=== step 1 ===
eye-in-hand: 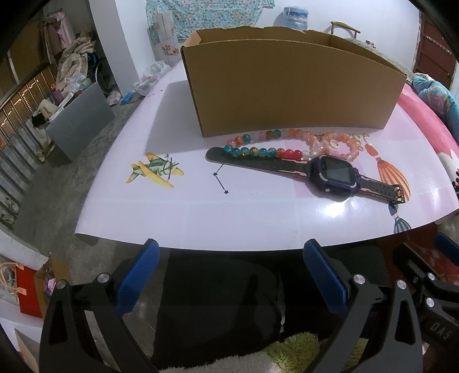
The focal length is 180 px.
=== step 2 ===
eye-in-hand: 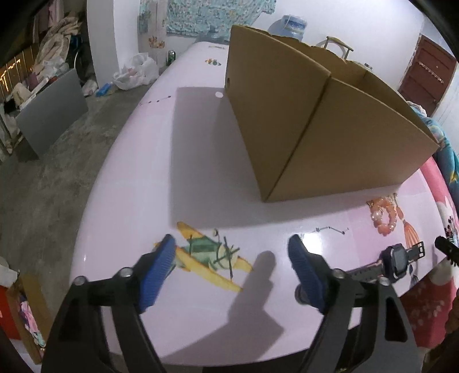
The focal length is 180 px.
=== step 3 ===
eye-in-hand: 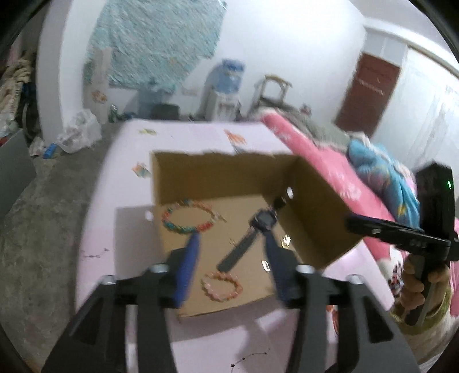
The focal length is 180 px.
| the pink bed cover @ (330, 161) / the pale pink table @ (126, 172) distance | 66 centimeters |
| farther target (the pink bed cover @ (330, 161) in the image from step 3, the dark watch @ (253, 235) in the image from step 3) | the pink bed cover |
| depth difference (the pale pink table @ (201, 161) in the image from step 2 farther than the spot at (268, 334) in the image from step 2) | 7 centimeters |
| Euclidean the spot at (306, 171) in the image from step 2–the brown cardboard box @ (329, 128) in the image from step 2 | 4 centimeters |
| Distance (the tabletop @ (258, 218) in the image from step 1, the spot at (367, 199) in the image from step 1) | 12 centimeters |
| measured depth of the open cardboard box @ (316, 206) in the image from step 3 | 32 centimeters |
